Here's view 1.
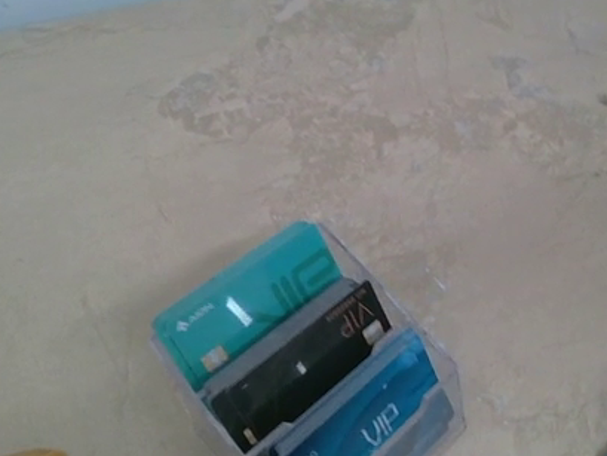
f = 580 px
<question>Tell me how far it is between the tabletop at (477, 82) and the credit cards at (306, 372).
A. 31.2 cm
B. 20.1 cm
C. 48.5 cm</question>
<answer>A.</answer>
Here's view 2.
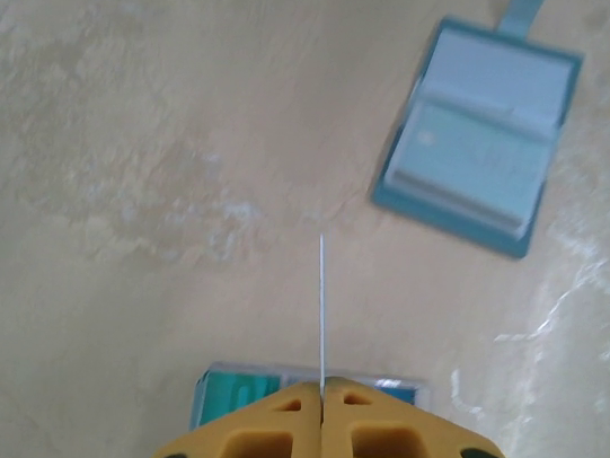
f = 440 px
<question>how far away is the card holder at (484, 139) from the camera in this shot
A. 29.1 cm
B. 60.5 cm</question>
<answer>A.</answer>
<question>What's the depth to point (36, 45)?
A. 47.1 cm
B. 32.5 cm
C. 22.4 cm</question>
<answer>B.</answer>
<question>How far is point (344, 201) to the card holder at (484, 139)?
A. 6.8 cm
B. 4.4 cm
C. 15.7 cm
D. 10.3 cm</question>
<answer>D.</answer>
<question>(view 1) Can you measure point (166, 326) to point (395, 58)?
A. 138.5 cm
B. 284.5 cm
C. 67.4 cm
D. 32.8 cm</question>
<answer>D.</answer>
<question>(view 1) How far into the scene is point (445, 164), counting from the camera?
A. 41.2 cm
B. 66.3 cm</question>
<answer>A.</answer>
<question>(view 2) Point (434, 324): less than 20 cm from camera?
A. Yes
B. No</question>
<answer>B.</answer>
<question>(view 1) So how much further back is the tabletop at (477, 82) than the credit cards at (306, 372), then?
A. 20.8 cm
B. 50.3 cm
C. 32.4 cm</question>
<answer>A.</answer>
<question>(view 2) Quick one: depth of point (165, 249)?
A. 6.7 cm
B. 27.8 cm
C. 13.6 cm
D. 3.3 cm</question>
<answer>B.</answer>
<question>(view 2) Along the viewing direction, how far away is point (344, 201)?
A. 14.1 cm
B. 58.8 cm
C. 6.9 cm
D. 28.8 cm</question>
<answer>D.</answer>
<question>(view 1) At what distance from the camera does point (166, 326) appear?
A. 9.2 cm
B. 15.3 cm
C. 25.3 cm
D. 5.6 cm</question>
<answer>C.</answer>
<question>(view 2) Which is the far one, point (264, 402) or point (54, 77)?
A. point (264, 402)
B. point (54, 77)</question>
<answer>B.</answer>
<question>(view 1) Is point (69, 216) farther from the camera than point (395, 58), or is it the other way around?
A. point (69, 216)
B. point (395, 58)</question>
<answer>B.</answer>
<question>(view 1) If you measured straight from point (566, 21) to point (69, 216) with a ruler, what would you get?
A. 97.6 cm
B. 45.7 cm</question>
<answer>B.</answer>
